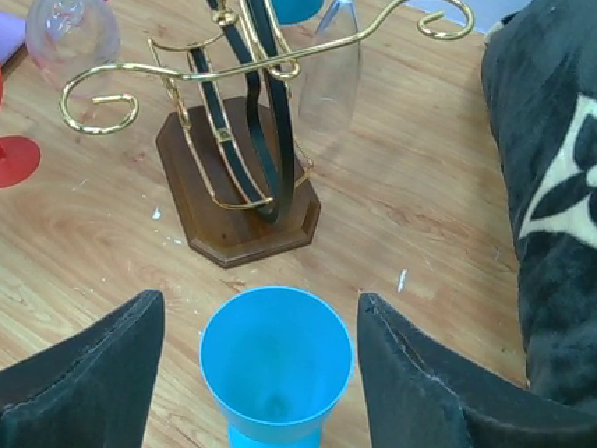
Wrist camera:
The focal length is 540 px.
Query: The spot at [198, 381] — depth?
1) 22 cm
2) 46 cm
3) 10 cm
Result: 2)
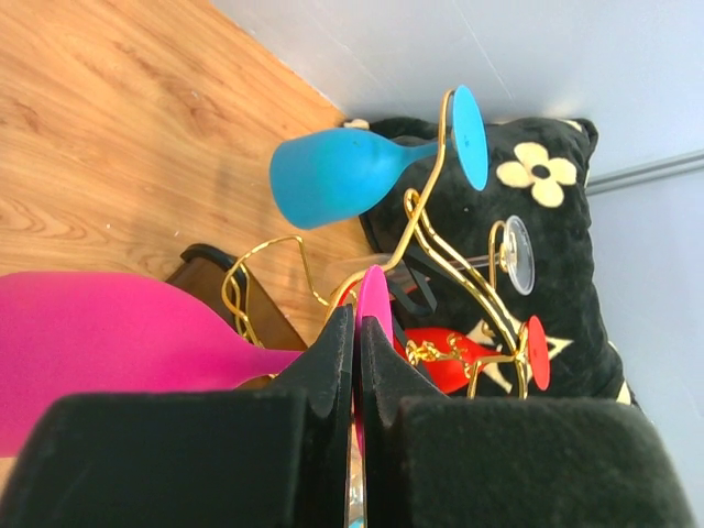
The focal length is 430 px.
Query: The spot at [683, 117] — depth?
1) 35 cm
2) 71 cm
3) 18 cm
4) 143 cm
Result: 2)
